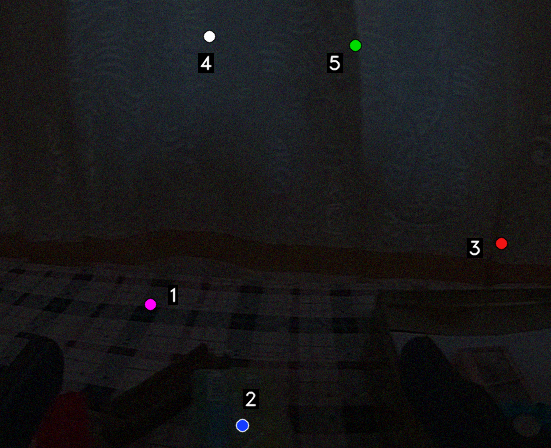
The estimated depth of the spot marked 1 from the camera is 13.4 inches.
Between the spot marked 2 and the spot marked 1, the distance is 7.1 inches.
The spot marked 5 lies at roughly 12.6 inches from the camera.
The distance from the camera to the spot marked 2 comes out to 7.4 inches.
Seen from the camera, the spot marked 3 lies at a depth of 15.6 inches.
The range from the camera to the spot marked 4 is 13.9 inches.
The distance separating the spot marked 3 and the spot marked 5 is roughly 10.2 inches.
